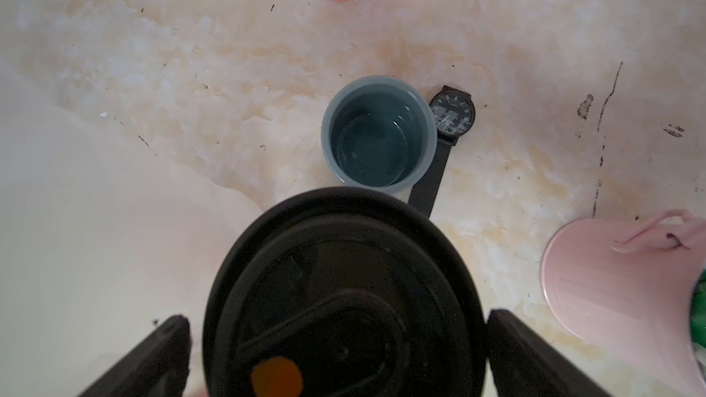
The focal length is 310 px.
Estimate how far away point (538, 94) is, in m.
0.276
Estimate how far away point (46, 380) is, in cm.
26.3
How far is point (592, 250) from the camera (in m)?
0.210
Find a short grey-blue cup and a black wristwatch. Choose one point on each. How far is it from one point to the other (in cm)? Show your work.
Short grey-blue cup: at (378, 134), depth ≈ 26.5 cm
Black wristwatch: at (453, 118), depth ≈ 26.8 cm
Offset across the image ≈ 6.7 cm
Depth offset = 26.8 − 26.5 = 0.3 cm
Straight-line distance = √(offset across the image² + depth offset²) = √(6.7² + 0.3²) = 6.7 cm
